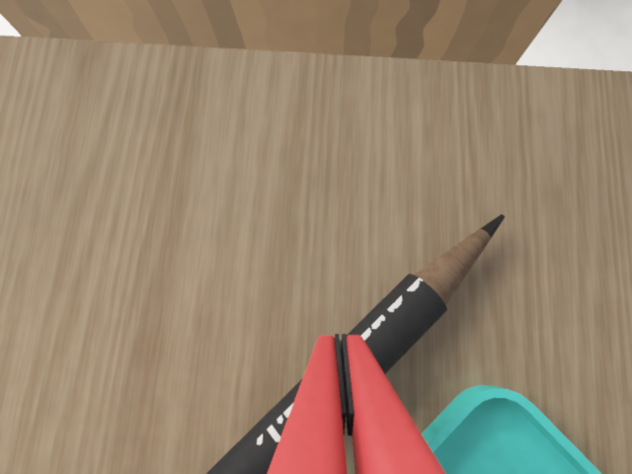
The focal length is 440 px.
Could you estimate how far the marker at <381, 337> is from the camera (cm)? 14.0 centimeters
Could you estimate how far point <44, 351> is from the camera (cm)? 15.6 centimeters
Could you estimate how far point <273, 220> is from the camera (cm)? 16.8 centimeters
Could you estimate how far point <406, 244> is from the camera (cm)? 16.6 centimeters
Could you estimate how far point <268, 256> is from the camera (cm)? 16.4 centimeters
